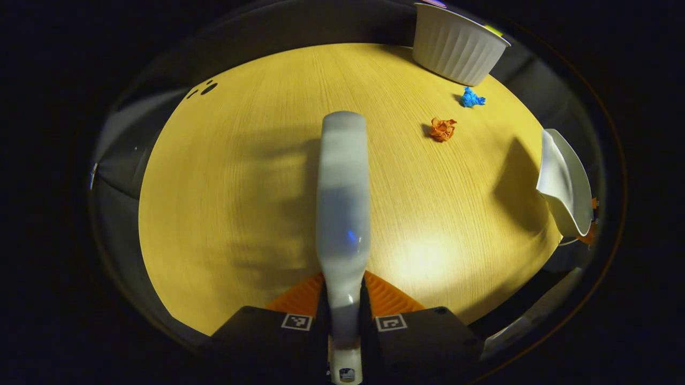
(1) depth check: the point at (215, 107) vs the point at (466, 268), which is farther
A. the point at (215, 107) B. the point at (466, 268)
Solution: A
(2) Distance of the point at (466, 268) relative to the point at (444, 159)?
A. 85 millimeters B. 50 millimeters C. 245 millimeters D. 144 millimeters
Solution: D
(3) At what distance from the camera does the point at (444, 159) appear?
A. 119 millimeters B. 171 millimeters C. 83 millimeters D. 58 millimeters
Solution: B
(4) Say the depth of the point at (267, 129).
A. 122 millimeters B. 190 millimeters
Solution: B
